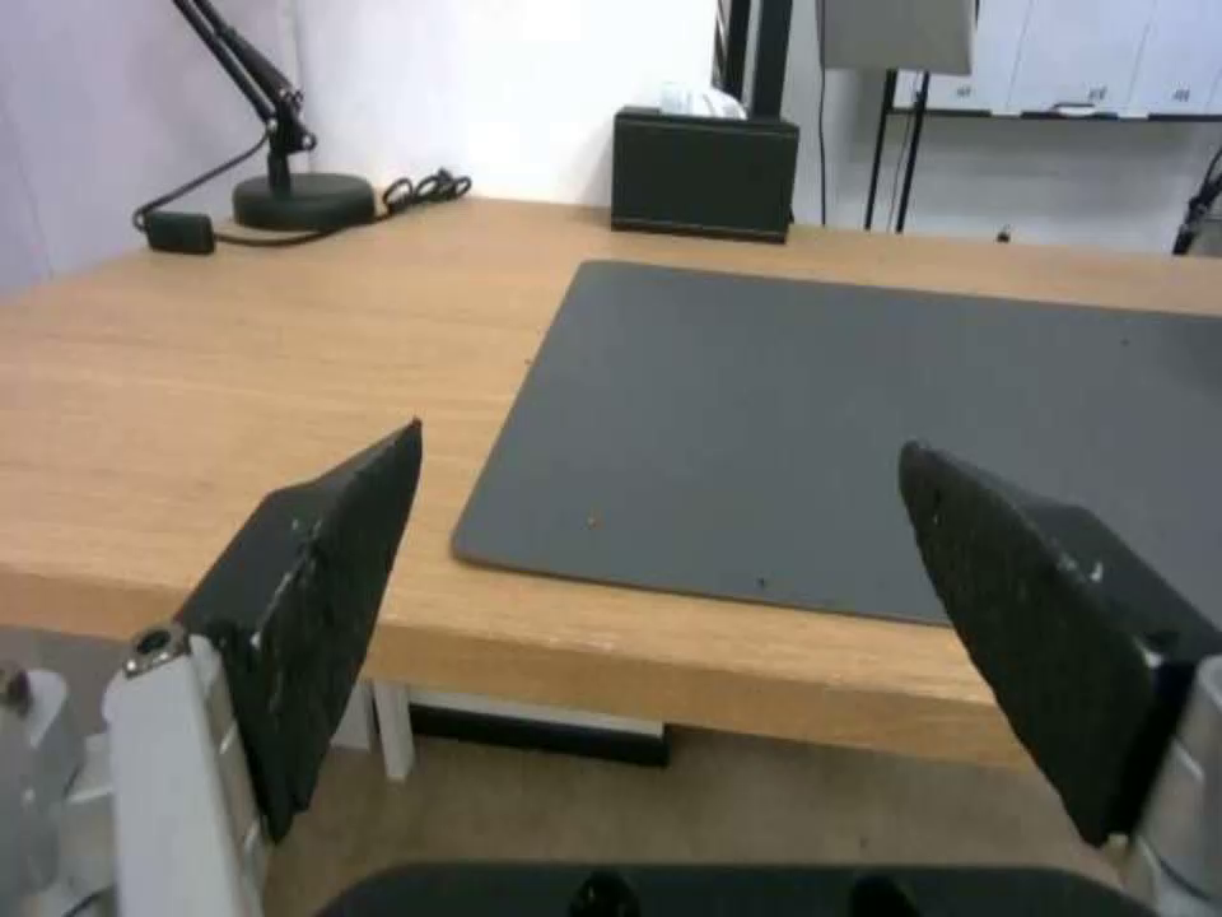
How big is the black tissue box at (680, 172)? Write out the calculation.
Actual size ≈ 19.7 cm
Opposite edges: (612, 167), (795, 182)
Size in pixels = √((795 - 612)² + (182 - 167)²) = 184 px
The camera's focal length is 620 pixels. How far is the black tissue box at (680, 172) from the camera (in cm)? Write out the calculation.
Distance from the camera = focal length · actual size / size in pixels = 620 · 19.7 / 184 = 66.4 cm
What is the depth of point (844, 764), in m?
1.150
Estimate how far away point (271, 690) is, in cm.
7.9
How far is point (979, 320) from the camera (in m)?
0.502
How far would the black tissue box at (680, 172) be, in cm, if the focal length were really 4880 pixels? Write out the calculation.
Distance from the camera = focal length · actual size / size in pixels = 4880 · 19.7 / 184 = 522.5 cm
